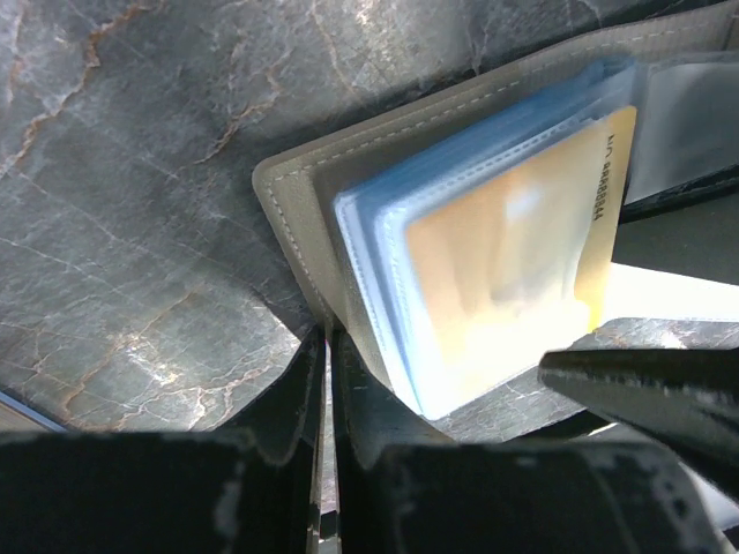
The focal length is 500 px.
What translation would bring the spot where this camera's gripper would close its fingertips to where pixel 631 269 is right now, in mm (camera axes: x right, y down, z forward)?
(92, -21, 9)

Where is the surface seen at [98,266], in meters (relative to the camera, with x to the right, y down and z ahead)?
(-0.061, -0.003, 0.108)

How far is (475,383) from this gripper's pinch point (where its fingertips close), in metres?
0.05

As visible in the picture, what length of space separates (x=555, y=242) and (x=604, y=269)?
0.03 meters

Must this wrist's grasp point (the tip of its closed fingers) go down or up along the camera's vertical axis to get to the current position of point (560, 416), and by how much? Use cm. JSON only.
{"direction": "down", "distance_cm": 4.9}

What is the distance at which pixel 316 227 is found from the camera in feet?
0.38

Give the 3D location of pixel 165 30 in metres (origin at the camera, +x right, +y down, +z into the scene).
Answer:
(-0.034, -0.041, 0.081)

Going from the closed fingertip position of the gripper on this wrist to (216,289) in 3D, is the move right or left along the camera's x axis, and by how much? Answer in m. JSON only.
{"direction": "left", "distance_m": 0.026}

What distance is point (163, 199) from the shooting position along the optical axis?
0.10 metres

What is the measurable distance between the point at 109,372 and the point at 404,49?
11.2 centimetres

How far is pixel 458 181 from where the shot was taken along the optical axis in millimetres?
102

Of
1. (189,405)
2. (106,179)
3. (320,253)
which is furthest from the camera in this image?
(189,405)

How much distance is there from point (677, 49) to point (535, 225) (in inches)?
1.88

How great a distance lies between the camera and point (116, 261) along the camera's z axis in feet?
0.36

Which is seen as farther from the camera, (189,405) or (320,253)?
(189,405)

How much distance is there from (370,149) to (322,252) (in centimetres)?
2.8

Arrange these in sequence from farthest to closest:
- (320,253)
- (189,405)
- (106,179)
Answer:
(189,405)
(320,253)
(106,179)

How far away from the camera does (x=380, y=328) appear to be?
0.13m

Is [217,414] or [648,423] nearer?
[648,423]

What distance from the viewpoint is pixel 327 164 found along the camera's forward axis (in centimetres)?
10.5

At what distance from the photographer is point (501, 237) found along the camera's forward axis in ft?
0.38

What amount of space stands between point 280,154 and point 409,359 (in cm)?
6.4

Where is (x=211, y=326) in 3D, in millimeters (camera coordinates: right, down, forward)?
(-43, 13, 133)

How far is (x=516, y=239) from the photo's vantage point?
118mm

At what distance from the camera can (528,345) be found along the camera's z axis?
5.94 inches

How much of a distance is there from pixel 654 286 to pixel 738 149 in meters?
0.07

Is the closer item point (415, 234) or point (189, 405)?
point (415, 234)
